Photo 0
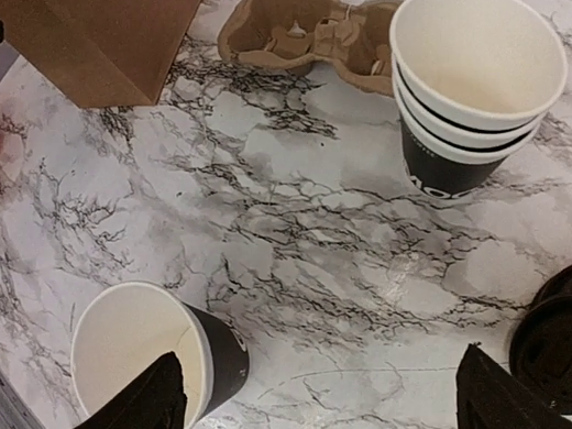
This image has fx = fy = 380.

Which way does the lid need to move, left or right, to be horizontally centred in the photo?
left
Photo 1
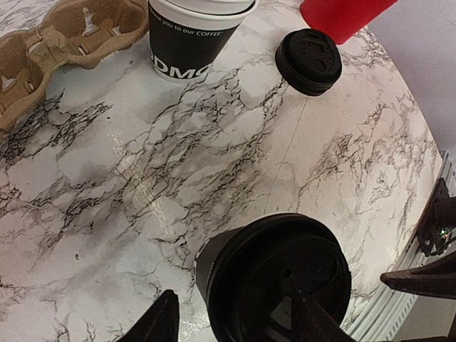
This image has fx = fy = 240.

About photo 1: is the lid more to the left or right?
right
